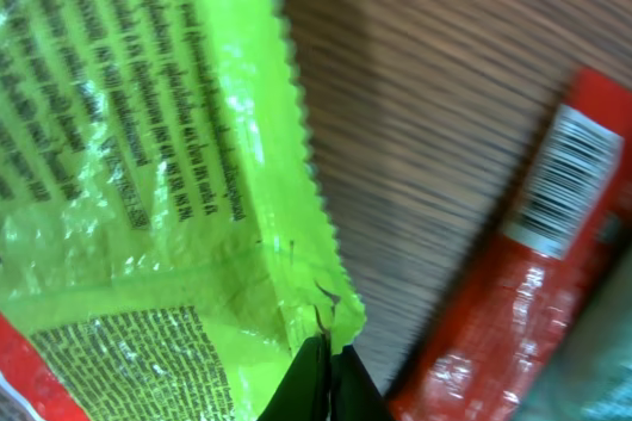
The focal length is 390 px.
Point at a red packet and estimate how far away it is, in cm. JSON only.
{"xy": [615, 143], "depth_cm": 9.2}
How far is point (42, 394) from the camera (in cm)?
10.8
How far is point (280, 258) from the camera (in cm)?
10.1
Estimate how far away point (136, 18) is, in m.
0.080
